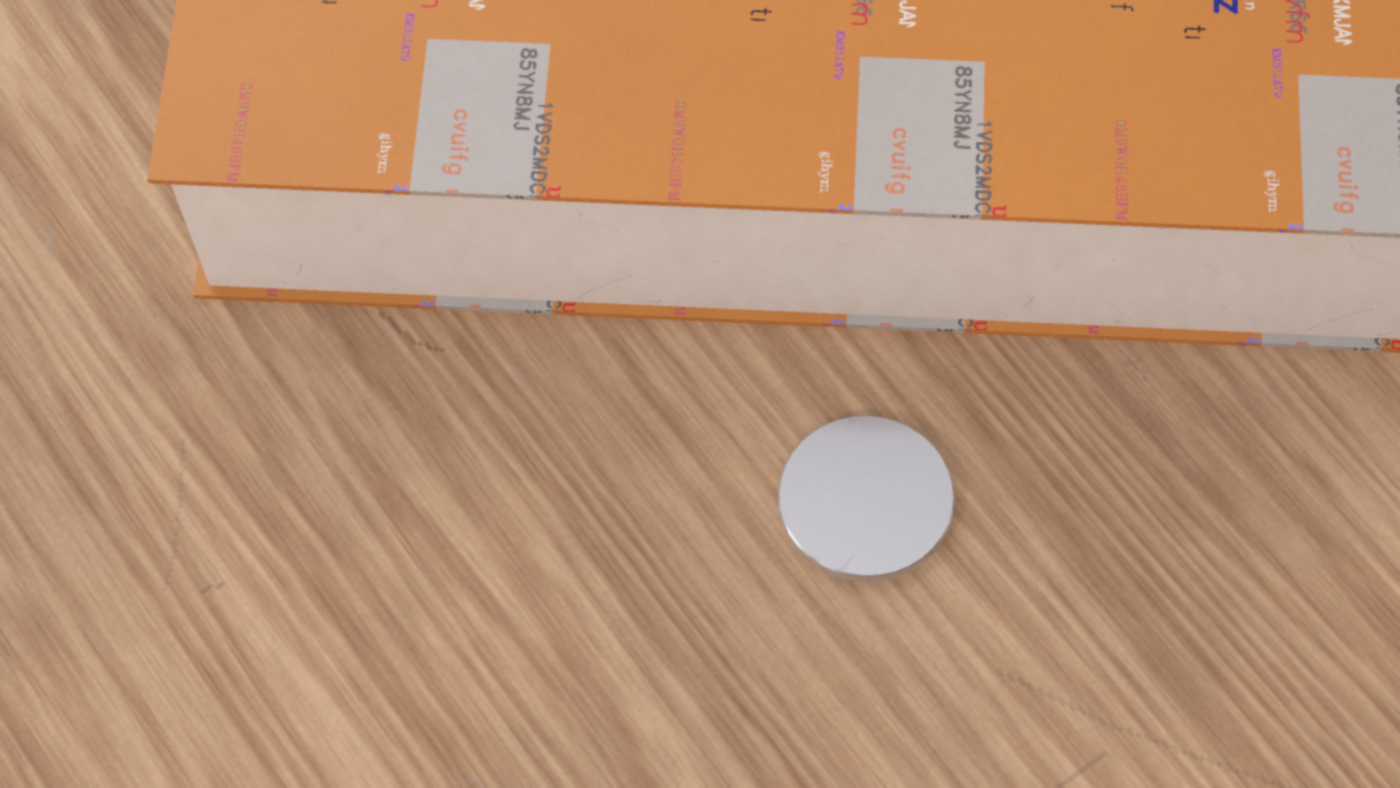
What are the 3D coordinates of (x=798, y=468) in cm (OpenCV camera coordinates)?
(1.2, 0.9, 35.0)

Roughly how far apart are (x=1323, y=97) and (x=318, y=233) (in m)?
0.125

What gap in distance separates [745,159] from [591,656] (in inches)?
2.51

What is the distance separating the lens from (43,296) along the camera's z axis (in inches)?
14.36

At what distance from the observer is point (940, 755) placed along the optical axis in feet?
1.102

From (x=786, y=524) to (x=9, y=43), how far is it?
12.8cm

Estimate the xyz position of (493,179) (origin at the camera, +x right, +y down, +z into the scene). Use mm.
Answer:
(-25, -26, 335)

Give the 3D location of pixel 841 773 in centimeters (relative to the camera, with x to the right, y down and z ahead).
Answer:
(1.7, 4.6, 33.5)

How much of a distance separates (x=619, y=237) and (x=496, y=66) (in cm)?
2.6

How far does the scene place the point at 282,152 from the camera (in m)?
0.337

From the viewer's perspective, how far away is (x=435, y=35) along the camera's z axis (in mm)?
344

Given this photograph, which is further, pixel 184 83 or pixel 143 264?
pixel 143 264

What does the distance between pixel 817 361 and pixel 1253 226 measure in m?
0.060

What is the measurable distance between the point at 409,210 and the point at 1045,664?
96mm

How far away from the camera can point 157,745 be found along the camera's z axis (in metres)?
0.338

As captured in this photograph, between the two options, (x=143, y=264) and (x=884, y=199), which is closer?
(x=884, y=199)

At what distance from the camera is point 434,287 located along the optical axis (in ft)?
1.182

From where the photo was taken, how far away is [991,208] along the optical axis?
1.089ft

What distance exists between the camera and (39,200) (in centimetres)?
37.1

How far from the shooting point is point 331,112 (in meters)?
0.339
